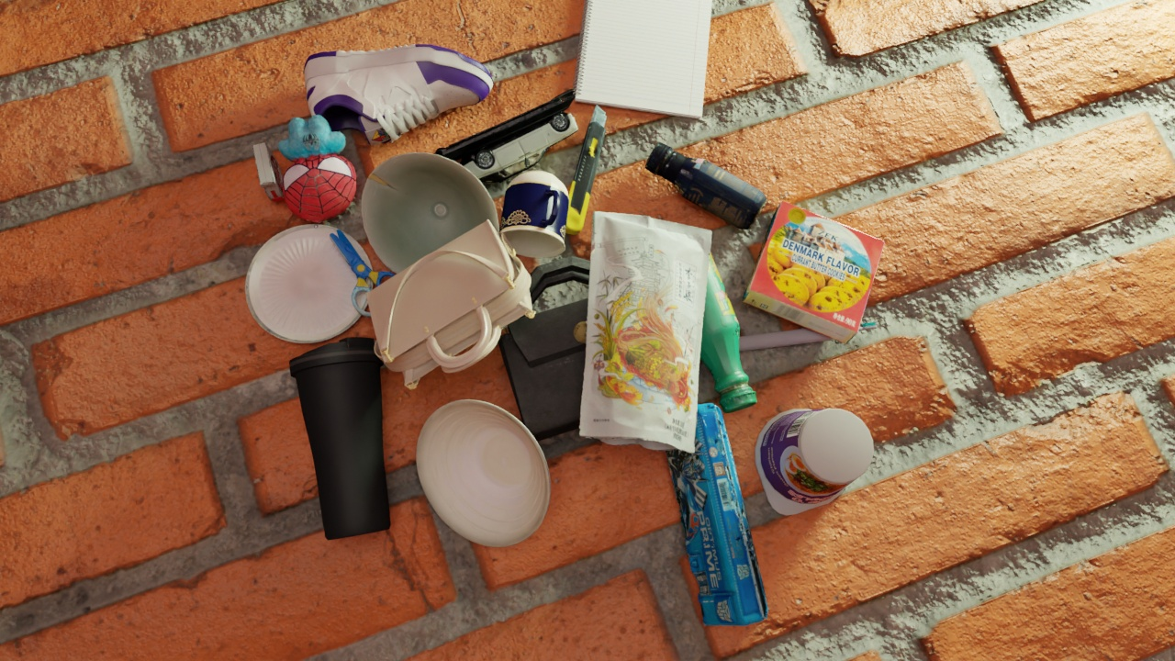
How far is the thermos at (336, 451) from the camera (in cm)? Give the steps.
Edge pixels: (330, 342), (371, 533)
Actual span parallel to the image plane ≈ 22.4 cm
Span in the image = √((371 − 330)² + (533 − 342)²) = 195 px
Focal length ≈ 840 px
Depth = focal length × actual span / span in the image = 840 × 22.4 / 195 = 96.5 cm
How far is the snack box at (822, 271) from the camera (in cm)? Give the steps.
Edge pixels: (760, 251), (868, 294)
Actual span parallel to the image plane ≈ 14.7 cm
Span in the image = √((868 − 760)² + (294 − 251)²) = 116 px
Depth = focal length × actual span / span in the image = 840 × 14.7 / 116 = 106.4 cm
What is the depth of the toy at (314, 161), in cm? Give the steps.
Edge pixels: (317, 114), (317, 222)
Actual span parallel to the image plane ≈ 13.6 cm
Span in the image = 222 − 114 = 108 px
Depth = focal length × actual span / span in the image = 840 × 13.6 / 108 = 105.8 cm
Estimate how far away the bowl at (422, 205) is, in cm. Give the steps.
Edge pixels: (365, 233), (484, 185)
Actual span parallel to the image plane ≈ 16.0 cm
Span in the image = √((484 − 365)² + (233 − 185)²) = 128 px
Depth = focal length × actual span / span in the image = 840 × 16.0 / 128 = 105.0 cm
